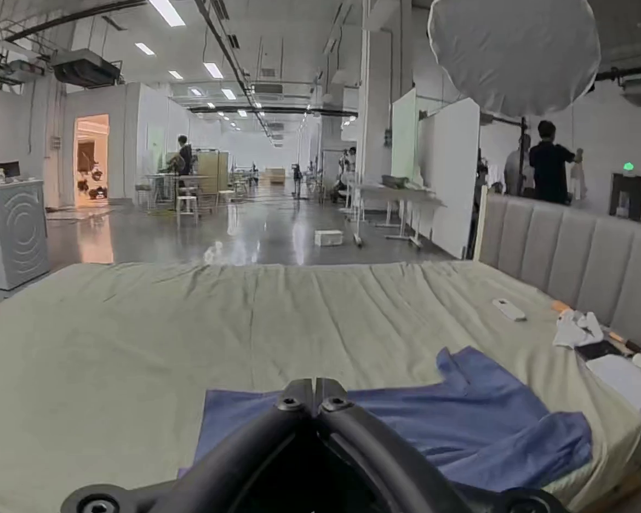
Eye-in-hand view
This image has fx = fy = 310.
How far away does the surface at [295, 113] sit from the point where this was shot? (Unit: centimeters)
717.9 cm
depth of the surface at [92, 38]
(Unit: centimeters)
464.8 cm
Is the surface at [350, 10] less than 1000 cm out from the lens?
yes
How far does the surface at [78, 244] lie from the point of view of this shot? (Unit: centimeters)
324.1 cm
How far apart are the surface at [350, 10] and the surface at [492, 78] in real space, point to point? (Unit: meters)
6.324 m
